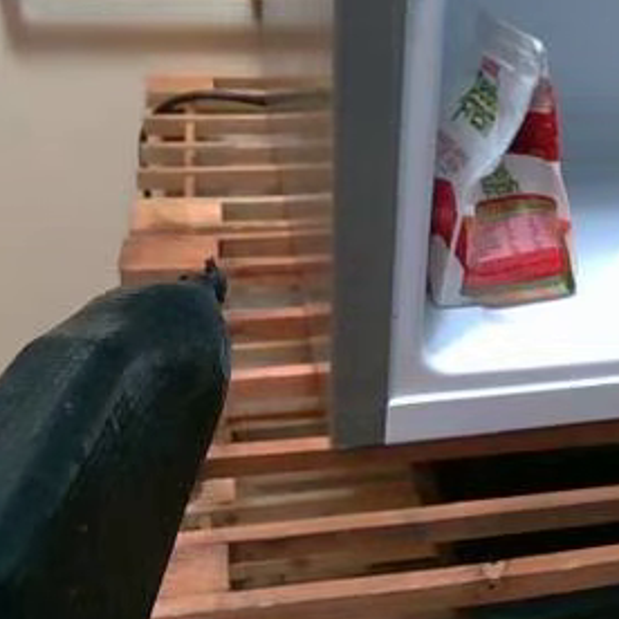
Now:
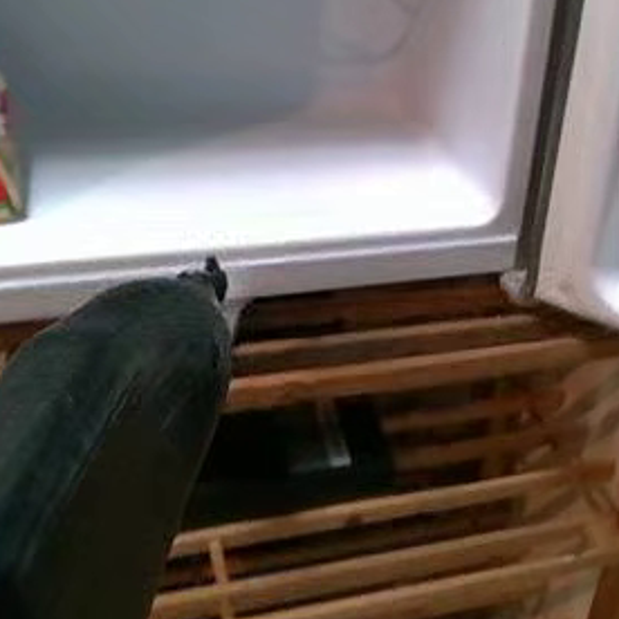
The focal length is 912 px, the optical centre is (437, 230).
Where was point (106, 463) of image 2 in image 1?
on the gripper
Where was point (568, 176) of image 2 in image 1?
out of view
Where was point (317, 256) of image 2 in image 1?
out of view
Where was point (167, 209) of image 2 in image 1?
out of view
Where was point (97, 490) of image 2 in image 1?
on the gripper
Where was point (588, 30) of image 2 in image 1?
out of view
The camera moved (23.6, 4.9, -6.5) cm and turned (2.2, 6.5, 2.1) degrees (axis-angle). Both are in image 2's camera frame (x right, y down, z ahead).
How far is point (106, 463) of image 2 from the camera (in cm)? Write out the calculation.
Match in image 1: it moves with the camera, so can't triangulate
Depth by eye ~ 6.7 cm
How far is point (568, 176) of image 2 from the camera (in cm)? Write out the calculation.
Match in image 1: out of view, so can't triangulate
Depth by eye ~ 47.0 cm
